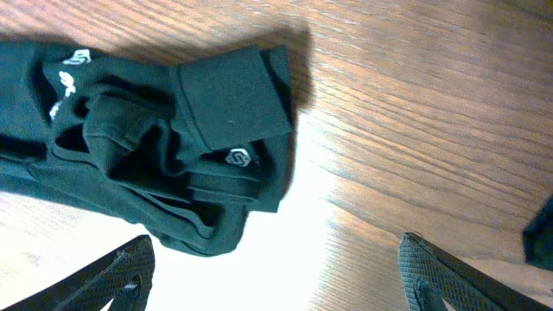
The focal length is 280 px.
Query: Would you say point x=498, y=264 or point x=526, y=91 is farther from the camera?
Result: Point x=498, y=264.
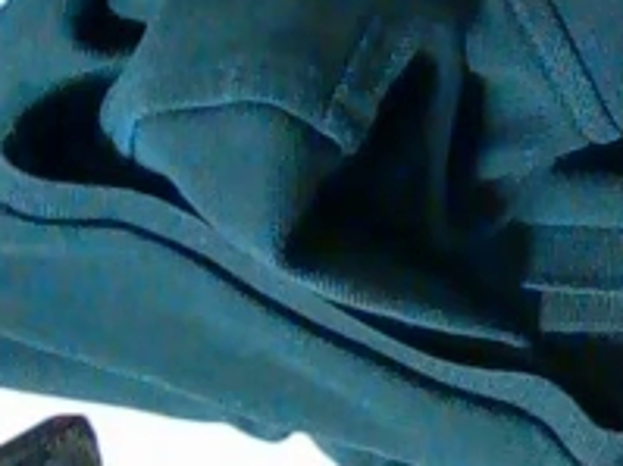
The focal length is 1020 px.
Query: Would you say point x=151, y=270 or point x=574, y=45 is farther from the camera?
Result: Point x=151, y=270.
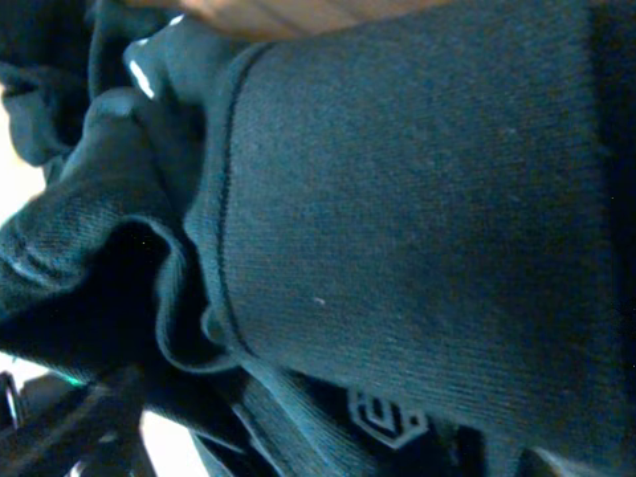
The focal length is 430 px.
Query: Would you say point x=565, y=162 or point x=285, y=351 is farther from the camera?
Result: Point x=285, y=351.
